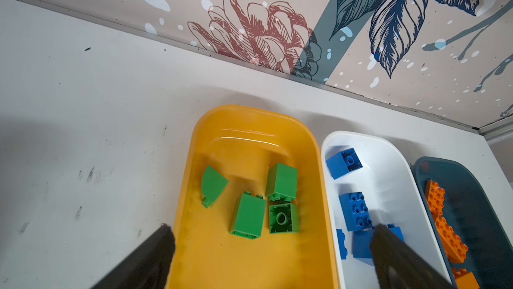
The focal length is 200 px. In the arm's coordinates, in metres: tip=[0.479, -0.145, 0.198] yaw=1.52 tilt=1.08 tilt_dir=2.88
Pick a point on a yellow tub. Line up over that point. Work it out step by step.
Yellow tub: at (277, 268)
Spot straight below the gripper: (214, 250)
Offset right in the image ≈ 0.077 m
Offset up in the image ≈ -0.018 m
Image right, in the arm's axes = (cos(yaw), sin(yaw)) = (cos(1.52), sin(1.52)) = (0.051, 0.999)
Image up, in the arm's axes = (-sin(yaw), cos(yaw)) = (-0.999, 0.051)
Move = offset right * image right + offset up * image up = 0.077 * (0.051, 0.999) + (-0.018) * (-0.999, 0.051) = (0.022, 0.076) m
Target = tip + move = (0.479, -0.145) + (0.022, 0.076) = (0.501, -0.069) m
Length of the move = sqrt(0.022^2 + 0.076^2) = 0.079 m
Already lined up (within 0.02 m)? 0.079 >= 0.02, so no
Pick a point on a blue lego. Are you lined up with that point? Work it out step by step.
Blue lego: at (343, 162)
Spot straight below the gripper: (214, 250)
Offset right in the image ≈ 0.170 m
Offset up in the image ≈ 0.104 m
Image right, in the arm's axes = (cos(yaw), sin(yaw)) = (cos(1.52), sin(1.52)) = (0.051, 0.999)
Image up, in the arm's axes = (-sin(yaw), cos(yaw)) = (-0.999, 0.051)
Move = offset right * image right + offset up * image up = 0.170 * (0.051, 0.999) + 0.104 * (-0.999, 0.051) = (-0.095, 0.175) m
Target = tip + move = (0.479, -0.145) + (-0.095, 0.175) = (0.384, 0.030) m
Length of the move = sqrt((-0.095)^2 + 0.175^2) = 0.199 m
Lined up (within 0.02 m)? 0.199 >= 0.02, so no
